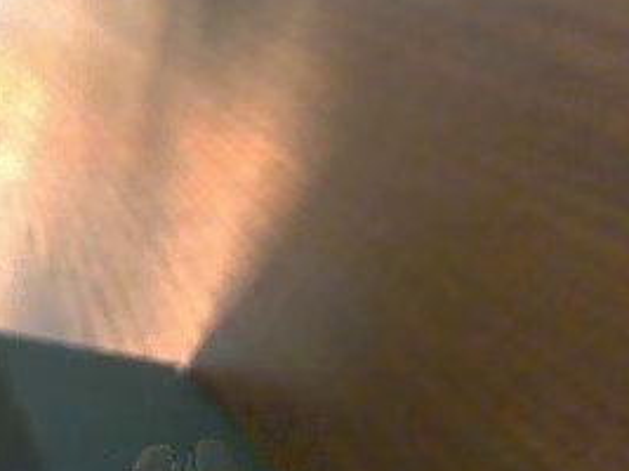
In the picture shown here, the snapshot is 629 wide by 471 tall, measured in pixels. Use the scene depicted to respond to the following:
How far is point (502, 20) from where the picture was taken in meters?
0.21

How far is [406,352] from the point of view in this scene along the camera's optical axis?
0.22m

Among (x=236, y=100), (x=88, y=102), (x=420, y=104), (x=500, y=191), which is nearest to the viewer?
(x=500, y=191)

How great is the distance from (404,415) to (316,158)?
93 mm

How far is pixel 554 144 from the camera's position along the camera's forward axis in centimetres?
19.6

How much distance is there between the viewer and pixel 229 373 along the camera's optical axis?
0.901 feet

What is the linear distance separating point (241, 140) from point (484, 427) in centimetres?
15.3

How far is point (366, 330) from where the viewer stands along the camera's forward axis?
0.23 m

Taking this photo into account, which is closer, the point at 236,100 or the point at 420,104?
the point at 420,104

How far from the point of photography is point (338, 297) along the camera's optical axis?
0.791 ft

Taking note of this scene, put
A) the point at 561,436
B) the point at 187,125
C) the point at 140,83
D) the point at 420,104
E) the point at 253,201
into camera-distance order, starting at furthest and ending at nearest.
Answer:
the point at 140,83, the point at 187,125, the point at 253,201, the point at 420,104, the point at 561,436

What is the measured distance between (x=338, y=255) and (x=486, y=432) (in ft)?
0.24

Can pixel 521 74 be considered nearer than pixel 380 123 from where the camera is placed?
Yes

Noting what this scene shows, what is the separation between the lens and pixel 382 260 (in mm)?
230

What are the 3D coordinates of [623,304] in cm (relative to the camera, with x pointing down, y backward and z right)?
(1.4, -17.4, 6.3)

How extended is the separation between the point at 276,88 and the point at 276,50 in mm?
17

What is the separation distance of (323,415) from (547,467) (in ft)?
0.24

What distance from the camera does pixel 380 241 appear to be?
0.23m

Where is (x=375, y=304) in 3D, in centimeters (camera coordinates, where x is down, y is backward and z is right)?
(2.0, -22.8, 1.6)

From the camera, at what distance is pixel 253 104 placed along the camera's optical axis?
0.988 ft

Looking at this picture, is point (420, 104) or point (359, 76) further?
point (359, 76)

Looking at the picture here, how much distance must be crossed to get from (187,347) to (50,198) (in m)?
0.21

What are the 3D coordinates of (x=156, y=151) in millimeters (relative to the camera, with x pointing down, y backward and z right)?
(-40, -357, -76)
